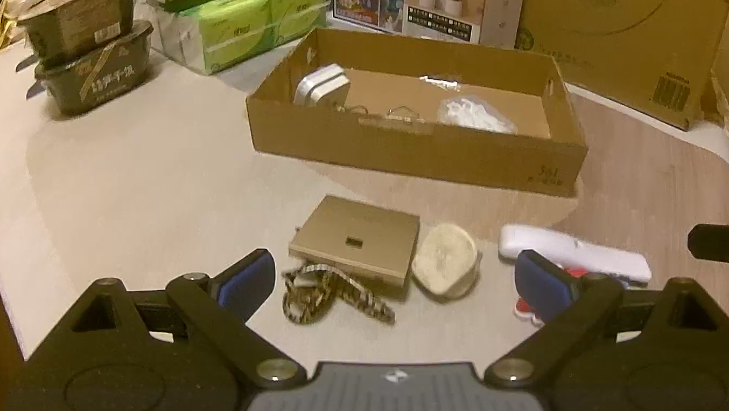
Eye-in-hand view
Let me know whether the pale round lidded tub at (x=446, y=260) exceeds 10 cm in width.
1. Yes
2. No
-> 2
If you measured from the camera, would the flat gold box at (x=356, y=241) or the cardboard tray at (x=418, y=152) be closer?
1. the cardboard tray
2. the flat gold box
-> 2
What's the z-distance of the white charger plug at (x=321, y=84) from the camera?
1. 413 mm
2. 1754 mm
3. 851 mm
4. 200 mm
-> 1
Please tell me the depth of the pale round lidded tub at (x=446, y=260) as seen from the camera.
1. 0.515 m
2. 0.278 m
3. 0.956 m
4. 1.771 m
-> 2
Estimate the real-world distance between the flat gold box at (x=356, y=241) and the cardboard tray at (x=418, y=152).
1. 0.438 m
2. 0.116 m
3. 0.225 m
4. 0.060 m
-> 2
